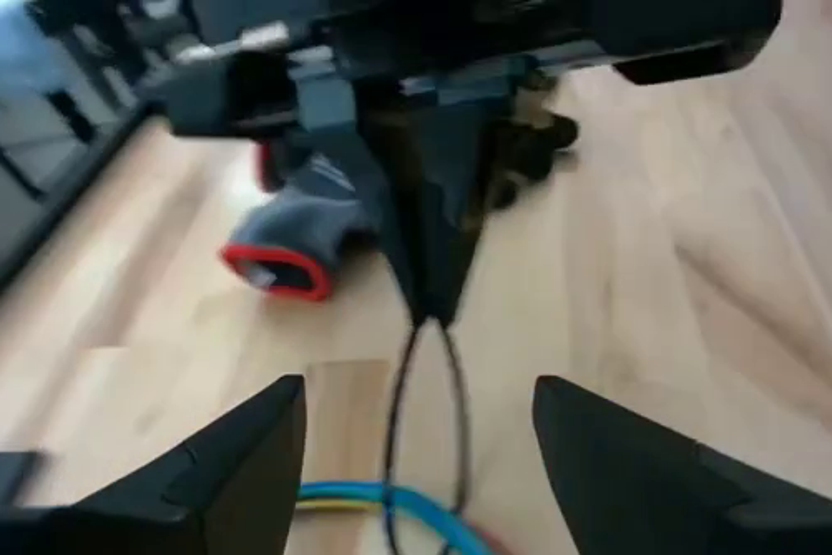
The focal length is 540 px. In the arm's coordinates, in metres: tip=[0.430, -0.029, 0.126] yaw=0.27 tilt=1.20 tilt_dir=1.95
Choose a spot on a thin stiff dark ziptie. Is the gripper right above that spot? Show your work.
Thin stiff dark ziptie: at (459, 384)
Spot straight below the gripper: below the picture
Offset right in the picture: about 0.000 m
Offset up in the picture: about 0.100 m
Picture right, in the arm's axes = (cos(yaw), sin(yaw)) = (cos(0.27), sin(0.27)) = (0.964, 0.267)
Picture up, in the arm's axes = (-sin(yaw), cos(yaw)) = (-0.267, 0.964)
Move = offset right * picture right + offset up * picture up = 0.000 * (0.964, 0.267) + 0.100 * (-0.267, 0.964) = (-0.027, 0.096) m
Goal = tip + move = (0.430, -0.029) + (-0.027, 0.096) = (0.403, 0.067) m
Length of the move = sqrt((-0.027)^2 + 0.096^2) = 0.100 m
Lined up (within 0.02 m)? 0.100 >= 0.02, so no
